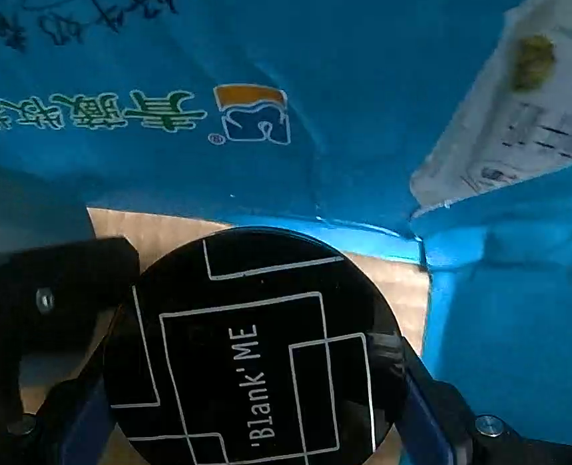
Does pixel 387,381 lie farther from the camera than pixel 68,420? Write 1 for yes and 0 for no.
1
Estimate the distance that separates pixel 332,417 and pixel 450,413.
Around 1.1 inches.
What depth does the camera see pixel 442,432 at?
That's 2.8 inches.
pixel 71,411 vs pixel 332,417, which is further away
Pixel 332,417 is the farther one.
